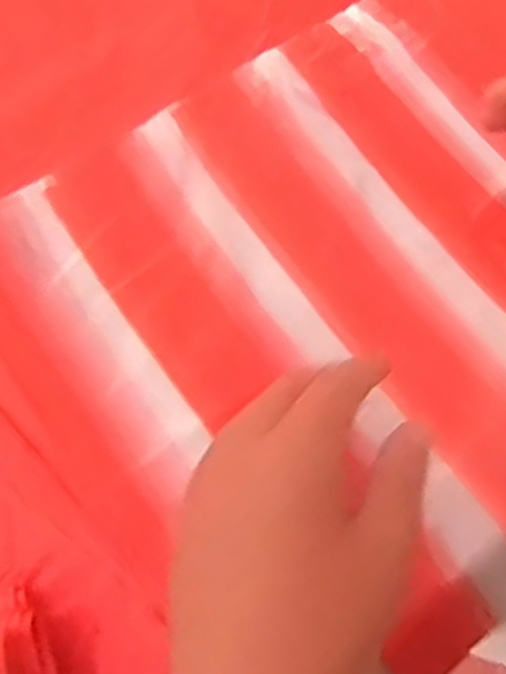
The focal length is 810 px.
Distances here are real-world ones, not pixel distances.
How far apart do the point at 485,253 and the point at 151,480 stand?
20.5 cm

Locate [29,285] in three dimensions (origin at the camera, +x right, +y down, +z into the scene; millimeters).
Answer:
(-110, -29, 429)

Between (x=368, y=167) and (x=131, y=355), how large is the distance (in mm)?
162

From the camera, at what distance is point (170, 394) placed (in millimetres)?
419

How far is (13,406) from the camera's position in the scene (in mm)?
428

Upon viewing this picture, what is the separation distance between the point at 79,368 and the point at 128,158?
115 millimetres

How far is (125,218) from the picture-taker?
17.39 inches

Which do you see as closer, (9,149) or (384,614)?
(384,614)

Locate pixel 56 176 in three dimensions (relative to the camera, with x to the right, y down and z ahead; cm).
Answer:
(-10.3, -8.7, 44.4)

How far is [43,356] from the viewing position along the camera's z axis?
424 mm

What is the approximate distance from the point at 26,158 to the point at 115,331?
10.7cm

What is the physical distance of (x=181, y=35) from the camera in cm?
48.4

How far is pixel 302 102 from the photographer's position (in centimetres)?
44.8

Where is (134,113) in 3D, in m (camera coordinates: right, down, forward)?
(-0.066, -0.127, 0.455)

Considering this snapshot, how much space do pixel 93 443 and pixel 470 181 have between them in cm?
24.0

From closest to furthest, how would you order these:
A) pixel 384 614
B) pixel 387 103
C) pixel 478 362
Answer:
pixel 384 614, pixel 478 362, pixel 387 103

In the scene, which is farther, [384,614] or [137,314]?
[137,314]

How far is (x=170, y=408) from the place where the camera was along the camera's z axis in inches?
16.42

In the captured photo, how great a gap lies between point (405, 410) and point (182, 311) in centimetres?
12.5

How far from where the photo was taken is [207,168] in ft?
1.46

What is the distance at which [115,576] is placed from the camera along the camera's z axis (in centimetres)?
40.7

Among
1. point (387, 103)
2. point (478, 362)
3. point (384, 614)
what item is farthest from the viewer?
point (387, 103)
